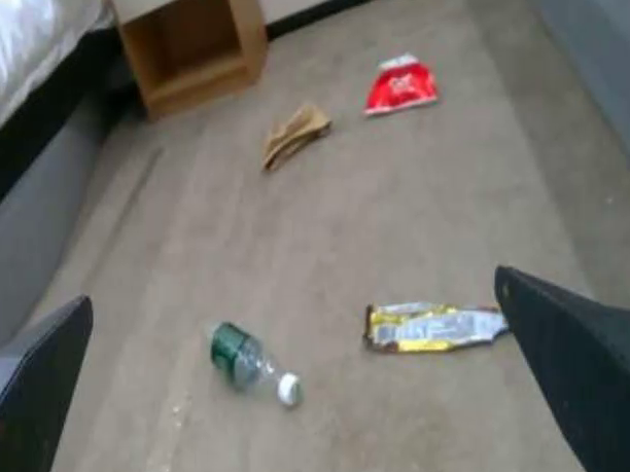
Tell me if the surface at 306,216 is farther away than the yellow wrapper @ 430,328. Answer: yes
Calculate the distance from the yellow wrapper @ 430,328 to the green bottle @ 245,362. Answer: Estimated: 26.9 centimeters.
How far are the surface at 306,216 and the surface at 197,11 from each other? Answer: Close to 103.3 centimeters.
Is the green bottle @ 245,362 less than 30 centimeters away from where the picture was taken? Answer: no
